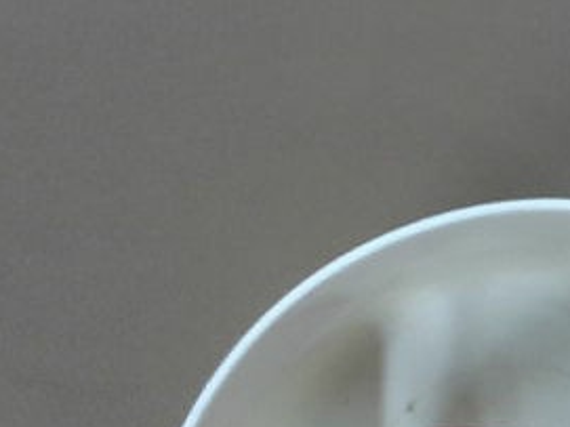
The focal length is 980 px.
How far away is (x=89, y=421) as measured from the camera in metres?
0.20

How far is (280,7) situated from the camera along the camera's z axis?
0.20m

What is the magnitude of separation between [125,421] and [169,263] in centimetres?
3.2

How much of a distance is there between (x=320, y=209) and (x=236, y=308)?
0.03 meters

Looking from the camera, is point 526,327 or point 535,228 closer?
point 535,228

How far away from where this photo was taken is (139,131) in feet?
0.66

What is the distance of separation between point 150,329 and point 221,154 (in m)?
0.04

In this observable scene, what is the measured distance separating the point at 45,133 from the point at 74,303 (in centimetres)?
3.4

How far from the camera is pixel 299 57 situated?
19.8 cm

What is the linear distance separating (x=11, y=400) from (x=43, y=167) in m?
0.05

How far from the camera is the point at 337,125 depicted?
19.6cm

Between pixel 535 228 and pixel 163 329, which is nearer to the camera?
pixel 535 228

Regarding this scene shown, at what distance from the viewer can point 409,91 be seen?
19.4 cm

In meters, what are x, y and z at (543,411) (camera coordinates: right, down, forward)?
(0.049, 0.037, 0.181)

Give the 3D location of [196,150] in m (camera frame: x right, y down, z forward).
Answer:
(-0.017, -0.013, 0.199)

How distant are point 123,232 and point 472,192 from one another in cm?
7.0

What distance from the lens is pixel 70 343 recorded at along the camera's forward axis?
0.657 feet

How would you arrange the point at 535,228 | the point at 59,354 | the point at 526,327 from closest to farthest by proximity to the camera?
the point at 535,228 → the point at 526,327 → the point at 59,354

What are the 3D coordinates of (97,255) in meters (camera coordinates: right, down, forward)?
(-0.037, 0.008, 0.200)

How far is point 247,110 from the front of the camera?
198 mm

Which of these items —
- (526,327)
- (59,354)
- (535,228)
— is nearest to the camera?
(535,228)

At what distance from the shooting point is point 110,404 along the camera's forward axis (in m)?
0.20
